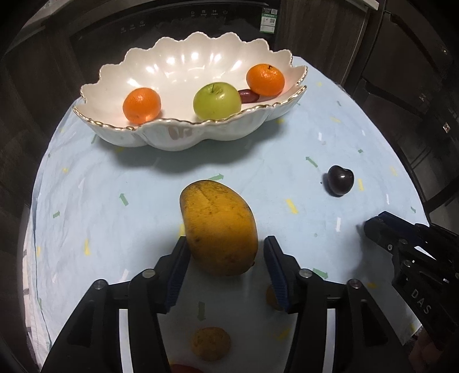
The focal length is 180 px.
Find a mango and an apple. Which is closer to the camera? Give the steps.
Mango: pixel (220, 228), depth ~ 10.3 cm
Apple: pixel (217, 100), depth ~ 14.5 cm
Comparison: 10.3 < 14.5
Closer: mango
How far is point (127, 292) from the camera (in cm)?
6.6
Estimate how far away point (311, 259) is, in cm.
12.5
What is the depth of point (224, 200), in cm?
11.4
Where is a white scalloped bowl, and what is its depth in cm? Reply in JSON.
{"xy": [175, 69], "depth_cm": 23.7}
